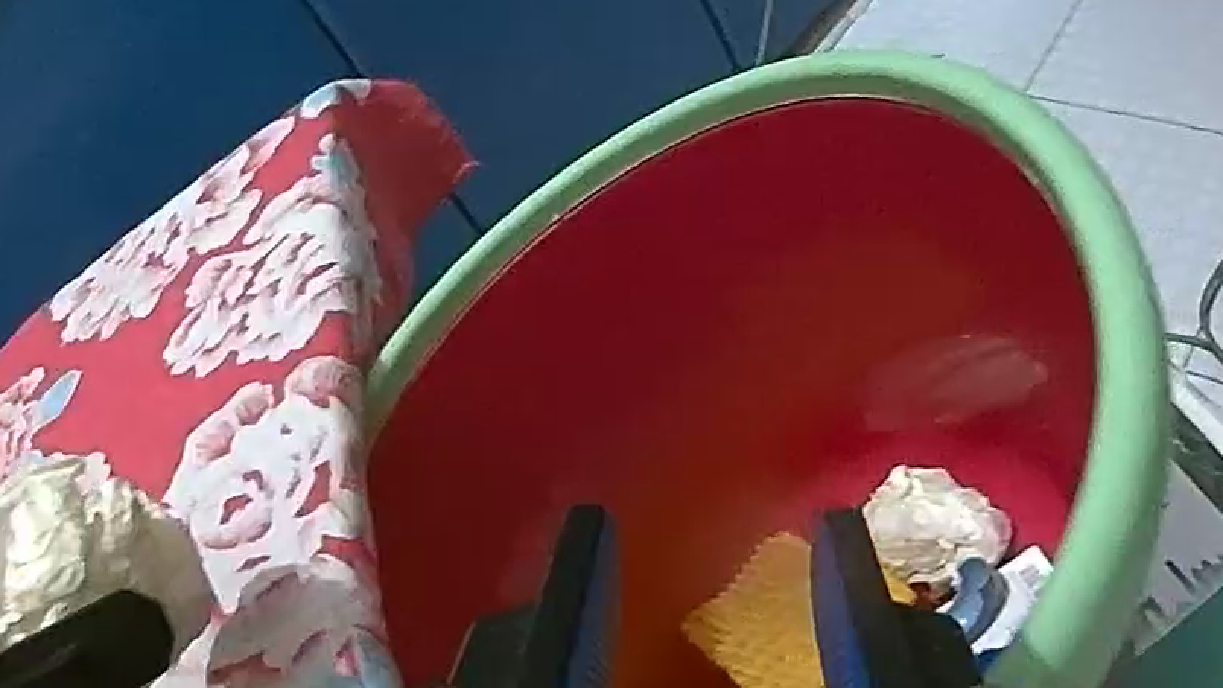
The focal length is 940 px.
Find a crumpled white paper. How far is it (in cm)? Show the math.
Location: (930, 515)
Endpoints: (907, 466), (959, 570)
Size in pixels = √((959 - 907)² + (570 - 466)²) = 116 px
Physical size ≈ 5.4 cm
Distance from the camera = focal length × physical size / size in pixels = 940 × 5.4 / 116 = 43.8 cm
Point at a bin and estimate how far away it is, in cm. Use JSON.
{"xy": [1120, 340], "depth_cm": 17.7}
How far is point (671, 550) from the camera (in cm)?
41.4
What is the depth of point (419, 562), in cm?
29.8
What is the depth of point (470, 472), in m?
0.328
